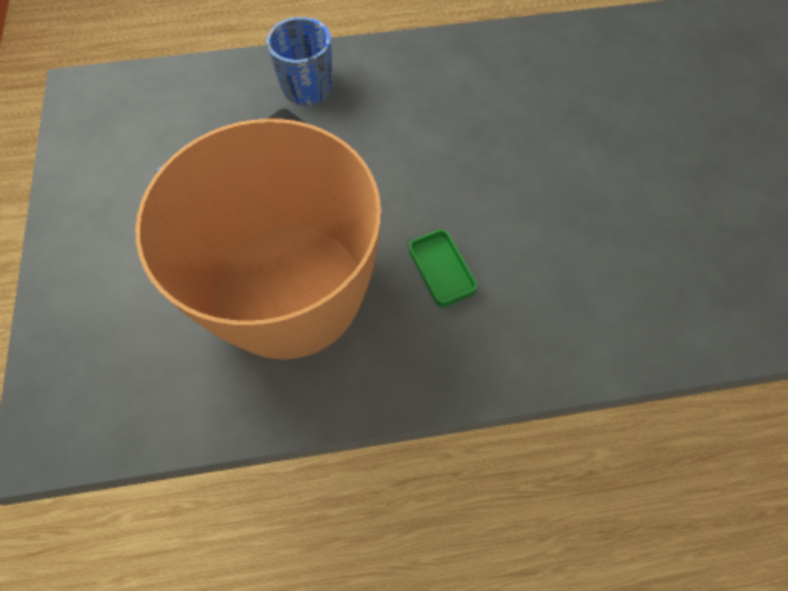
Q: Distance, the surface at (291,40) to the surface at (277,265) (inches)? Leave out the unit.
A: 11.6
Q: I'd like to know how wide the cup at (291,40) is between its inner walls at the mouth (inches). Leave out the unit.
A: 2.6
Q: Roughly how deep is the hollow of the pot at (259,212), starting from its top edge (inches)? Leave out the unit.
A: 5.5
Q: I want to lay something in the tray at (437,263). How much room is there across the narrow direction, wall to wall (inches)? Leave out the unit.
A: 1.7
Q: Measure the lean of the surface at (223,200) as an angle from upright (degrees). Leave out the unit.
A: 10
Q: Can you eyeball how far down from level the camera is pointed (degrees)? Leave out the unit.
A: 65
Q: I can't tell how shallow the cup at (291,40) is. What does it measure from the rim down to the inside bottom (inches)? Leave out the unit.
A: 2.7
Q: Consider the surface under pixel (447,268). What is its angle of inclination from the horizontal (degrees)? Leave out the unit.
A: 0
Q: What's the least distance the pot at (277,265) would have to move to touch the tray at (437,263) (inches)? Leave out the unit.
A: 2.1
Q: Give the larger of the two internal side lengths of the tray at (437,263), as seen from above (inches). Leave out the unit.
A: 3.0
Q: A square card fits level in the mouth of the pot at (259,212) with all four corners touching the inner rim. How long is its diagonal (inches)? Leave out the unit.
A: 7.6
